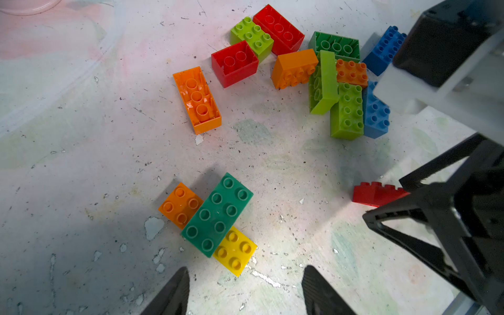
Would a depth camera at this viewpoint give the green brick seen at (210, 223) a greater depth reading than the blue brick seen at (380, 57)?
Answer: no
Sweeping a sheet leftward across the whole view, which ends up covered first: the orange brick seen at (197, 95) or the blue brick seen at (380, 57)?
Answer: the blue brick
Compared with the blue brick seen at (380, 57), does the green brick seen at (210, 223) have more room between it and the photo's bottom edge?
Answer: no
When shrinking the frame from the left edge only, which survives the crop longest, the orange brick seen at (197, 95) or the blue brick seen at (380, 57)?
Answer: the blue brick
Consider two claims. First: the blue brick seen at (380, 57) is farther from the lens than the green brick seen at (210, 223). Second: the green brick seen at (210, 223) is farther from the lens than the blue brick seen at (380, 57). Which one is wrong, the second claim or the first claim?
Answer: the second claim
